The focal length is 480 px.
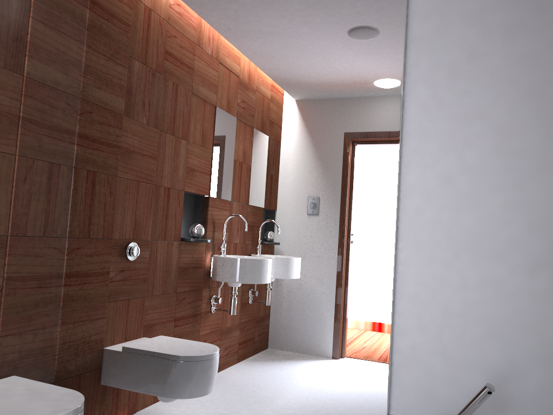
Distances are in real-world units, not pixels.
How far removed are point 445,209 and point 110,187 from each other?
1.37 m

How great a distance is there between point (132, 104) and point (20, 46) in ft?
1.54

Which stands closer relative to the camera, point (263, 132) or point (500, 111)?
point (500, 111)

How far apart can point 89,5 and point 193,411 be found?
1841mm

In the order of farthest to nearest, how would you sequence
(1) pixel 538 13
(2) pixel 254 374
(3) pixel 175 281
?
(3) pixel 175 281
(2) pixel 254 374
(1) pixel 538 13

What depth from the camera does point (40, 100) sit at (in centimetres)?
198

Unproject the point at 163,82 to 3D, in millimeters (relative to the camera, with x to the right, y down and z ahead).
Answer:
(-477, -525, 2020)

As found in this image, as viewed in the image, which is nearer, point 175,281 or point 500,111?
point 500,111

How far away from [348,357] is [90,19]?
185 centimetres

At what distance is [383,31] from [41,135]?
1423mm

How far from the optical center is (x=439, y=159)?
160 centimetres

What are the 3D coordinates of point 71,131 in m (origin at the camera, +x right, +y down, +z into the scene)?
(-0.92, -0.34, 2.14)

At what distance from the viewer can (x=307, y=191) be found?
1743 millimetres

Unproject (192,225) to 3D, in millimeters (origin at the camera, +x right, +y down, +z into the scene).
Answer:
(-335, 72, 1909)

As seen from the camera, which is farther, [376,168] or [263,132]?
[263,132]

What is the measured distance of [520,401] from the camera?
1.45 metres

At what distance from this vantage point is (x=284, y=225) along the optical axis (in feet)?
5.79

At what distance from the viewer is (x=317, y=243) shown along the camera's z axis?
1.71 m

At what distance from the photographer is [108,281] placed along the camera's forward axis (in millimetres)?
2038

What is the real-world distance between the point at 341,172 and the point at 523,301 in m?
0.71

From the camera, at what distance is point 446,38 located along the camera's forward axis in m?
1.63

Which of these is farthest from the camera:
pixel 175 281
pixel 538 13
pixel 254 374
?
pixel 175 281

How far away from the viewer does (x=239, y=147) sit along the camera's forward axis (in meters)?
1.86
